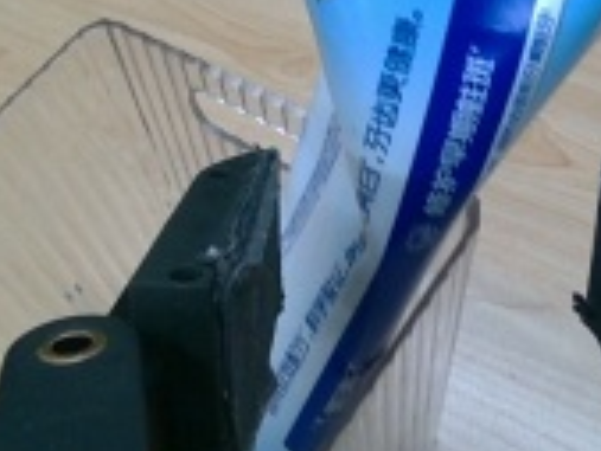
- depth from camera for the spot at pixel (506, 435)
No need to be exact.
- about 24 cm
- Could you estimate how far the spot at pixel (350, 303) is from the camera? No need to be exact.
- about 12 cm
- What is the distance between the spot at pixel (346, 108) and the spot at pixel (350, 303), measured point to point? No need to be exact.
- about 3 cm
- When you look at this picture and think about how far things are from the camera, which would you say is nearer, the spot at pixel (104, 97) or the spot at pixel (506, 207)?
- the spot at pixel (104, 97)
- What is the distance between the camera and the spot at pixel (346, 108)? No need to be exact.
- about 11 cm
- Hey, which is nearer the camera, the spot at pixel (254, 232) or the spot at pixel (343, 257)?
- the spot at pixel (254, 232)
